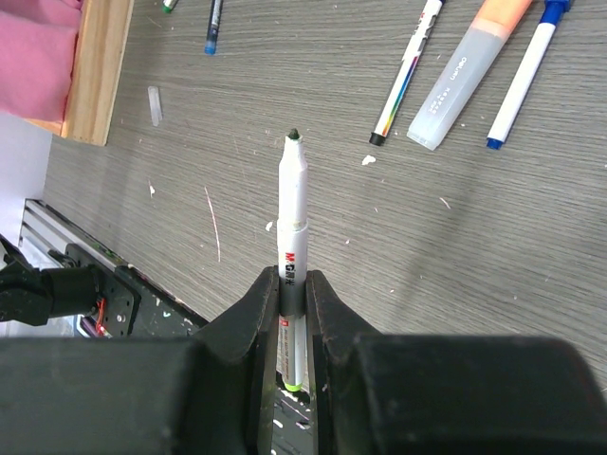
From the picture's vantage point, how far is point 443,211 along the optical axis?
243mm

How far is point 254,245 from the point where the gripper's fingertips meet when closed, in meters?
0.20

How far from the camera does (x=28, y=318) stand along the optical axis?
1.364ft

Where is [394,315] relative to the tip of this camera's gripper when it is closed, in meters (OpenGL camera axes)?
(0.069, -0.041, -0.111)

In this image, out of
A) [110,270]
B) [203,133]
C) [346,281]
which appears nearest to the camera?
[346,281]

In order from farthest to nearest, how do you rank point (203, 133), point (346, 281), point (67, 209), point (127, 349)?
point (67, 209), point (203, 133), point (346, 281), point (127, 349)

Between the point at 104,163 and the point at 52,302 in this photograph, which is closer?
the point at 52,302

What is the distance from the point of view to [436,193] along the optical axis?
0.806 feet

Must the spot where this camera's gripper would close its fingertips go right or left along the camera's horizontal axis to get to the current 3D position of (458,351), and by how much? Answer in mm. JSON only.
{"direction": "right", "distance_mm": 17}

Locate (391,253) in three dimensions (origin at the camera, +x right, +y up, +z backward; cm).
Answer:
(6.5, -1.5, -26.3)

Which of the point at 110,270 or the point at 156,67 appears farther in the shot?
the point at 110,270

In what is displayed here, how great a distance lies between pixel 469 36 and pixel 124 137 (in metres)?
0.42

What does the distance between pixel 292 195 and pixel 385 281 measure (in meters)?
0.17

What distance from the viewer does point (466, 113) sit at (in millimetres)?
236

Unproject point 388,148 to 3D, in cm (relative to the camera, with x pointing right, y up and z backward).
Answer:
(6.4, 6.0, -26.7)

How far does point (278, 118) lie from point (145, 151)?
208 millimetres

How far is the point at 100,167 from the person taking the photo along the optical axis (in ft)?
1.70

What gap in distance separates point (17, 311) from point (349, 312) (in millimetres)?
449

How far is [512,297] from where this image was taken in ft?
0.71

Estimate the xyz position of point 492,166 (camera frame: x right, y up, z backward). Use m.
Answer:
(0.119, 0.040, -0.226)

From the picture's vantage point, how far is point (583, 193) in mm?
199

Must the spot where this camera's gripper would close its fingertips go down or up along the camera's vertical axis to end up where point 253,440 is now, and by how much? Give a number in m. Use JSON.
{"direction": "down", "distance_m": 0.023}

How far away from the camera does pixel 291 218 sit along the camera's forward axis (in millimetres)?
114

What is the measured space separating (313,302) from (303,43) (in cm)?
27.6

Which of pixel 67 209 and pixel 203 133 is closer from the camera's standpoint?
pixel 203 133

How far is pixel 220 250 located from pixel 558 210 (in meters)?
0.28

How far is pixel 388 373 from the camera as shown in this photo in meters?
0.03
